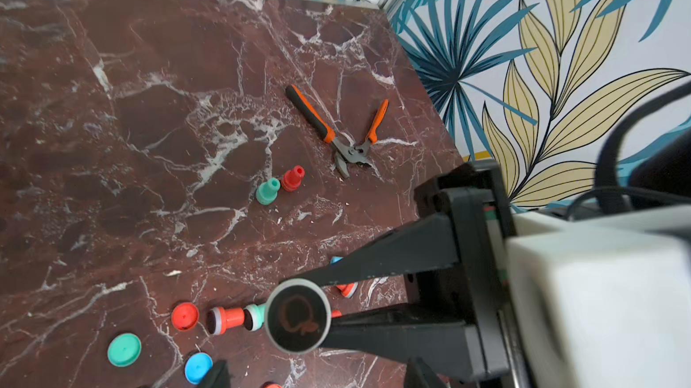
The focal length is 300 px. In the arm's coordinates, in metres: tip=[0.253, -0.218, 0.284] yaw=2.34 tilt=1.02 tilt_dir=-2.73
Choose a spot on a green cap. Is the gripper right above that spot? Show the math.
Green cap: pixel (123, 349)
Where the gripper would land: (188, 362)
Offset right in the image ≈ -0.061 m
Offset up in the image ≈ 0.010 m
Image right, in the arm's axes = (cos(yaw), sin(yaw)) = (cos(2.34), sin(2.34)) = (-0.696, 0.718)
Image up, in the arm's axes = (-sin(yaw), cos(yaw)) = (-0.718, -0.696)
Move = offset right * image right + offset up * image up = -0.061 * (-0.696, 0.718) + 0.010 * (-0.718, -0.696) = (0.035, -0.051) m
Goal = tip + move = (0.253, -0.218) + (0.035, -0.051) = (0.288, -0.269) m
Distance to move = sqrt(0.035^2 + (-0.051)^2) = 0.062 m
Lined up (within 0.02 m)? 0.062 >= 0.02, so no
